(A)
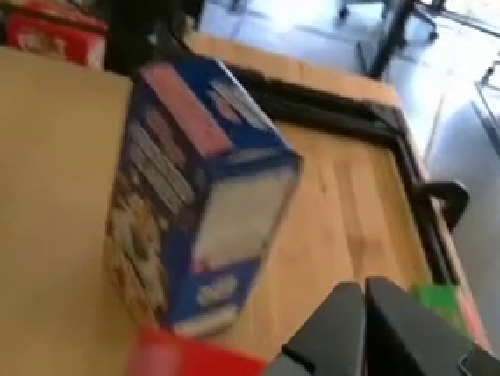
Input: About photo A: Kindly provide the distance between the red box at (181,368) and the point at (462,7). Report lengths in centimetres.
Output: 443.5 centimetres
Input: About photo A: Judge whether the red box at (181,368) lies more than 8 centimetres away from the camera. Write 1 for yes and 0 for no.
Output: 1
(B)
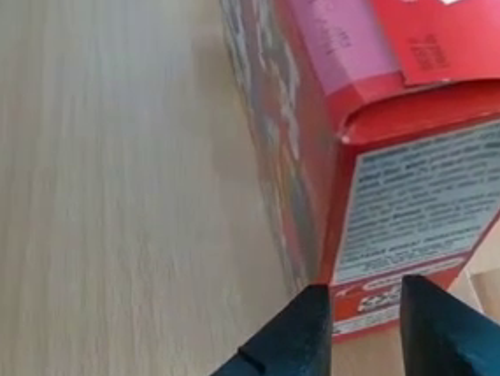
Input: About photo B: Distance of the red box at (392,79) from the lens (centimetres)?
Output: 8.4 centimetres
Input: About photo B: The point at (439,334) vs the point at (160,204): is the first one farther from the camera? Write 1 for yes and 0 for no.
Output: 0
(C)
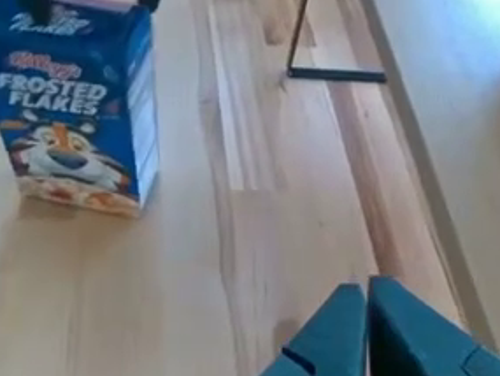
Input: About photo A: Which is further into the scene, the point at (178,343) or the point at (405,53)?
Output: The point at (405,53)
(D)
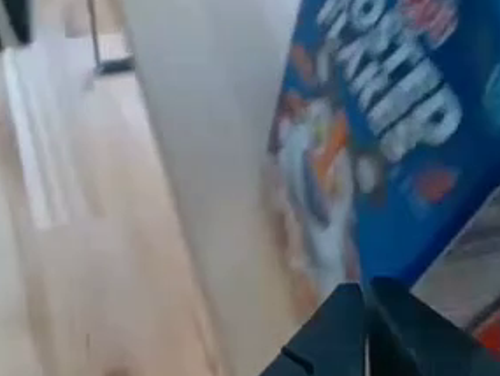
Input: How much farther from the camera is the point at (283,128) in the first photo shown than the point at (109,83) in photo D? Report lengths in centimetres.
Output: 34.6 centimetres
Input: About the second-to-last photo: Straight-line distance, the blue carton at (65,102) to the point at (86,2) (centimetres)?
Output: 4.9 centimetres
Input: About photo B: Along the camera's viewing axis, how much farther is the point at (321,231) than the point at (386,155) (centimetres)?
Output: 2.2 centimetres
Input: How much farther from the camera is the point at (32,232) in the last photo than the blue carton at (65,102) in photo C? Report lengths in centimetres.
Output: 4.9 centimetres
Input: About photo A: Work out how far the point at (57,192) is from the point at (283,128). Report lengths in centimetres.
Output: 44.8 centimetres
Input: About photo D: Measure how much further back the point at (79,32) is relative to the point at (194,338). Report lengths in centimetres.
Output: 12.3 centimetres
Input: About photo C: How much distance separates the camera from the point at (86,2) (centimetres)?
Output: 28.2 centimetres
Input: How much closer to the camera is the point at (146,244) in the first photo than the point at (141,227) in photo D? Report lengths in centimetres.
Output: 8.8 centimetres
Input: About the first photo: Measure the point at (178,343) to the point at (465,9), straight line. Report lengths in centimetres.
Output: 443.4 centimetres
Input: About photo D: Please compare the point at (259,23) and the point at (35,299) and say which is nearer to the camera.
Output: The point at (259,23)
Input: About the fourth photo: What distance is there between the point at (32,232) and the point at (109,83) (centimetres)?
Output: 12.4 centimetres
